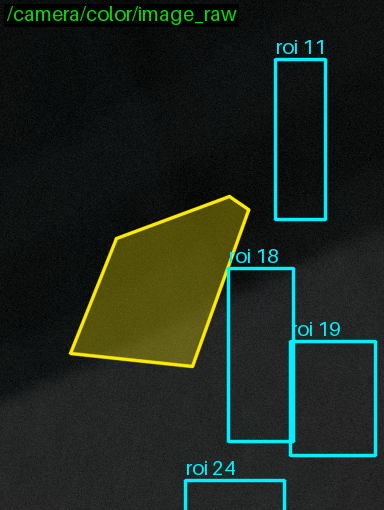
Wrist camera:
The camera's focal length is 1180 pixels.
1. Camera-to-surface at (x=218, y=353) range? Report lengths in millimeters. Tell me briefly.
Estimated at 387 mm.
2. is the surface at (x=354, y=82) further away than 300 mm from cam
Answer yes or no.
Yes
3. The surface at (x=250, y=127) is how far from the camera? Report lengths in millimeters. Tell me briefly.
Roughly 385 mm.
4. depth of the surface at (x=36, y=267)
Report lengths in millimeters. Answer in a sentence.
It's roughly 407 mm from the lens.
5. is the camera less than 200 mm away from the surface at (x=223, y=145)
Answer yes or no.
No
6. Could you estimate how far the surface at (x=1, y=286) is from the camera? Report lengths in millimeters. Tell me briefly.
Roughly 411 mm from the viewpoint.
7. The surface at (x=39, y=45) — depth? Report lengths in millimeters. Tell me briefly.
Estimated at 407 mm.
